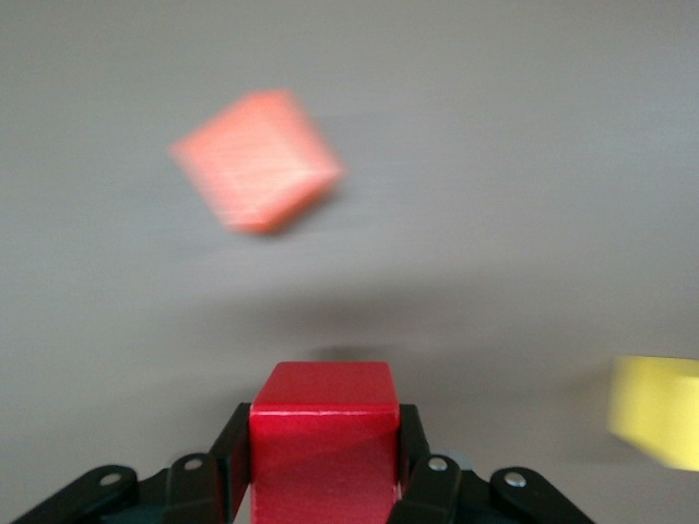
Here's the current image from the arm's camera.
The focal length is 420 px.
[INFO] measured depth of the point at [253, 90] (metres): 0.24
[INFO] the red block located at [323, 445]-the point at [342, 79] closer to camera: red block located at [323, 445]
[INFO] range the point at [316, 280] to the red block located at [323, 445] (metres): 0.12
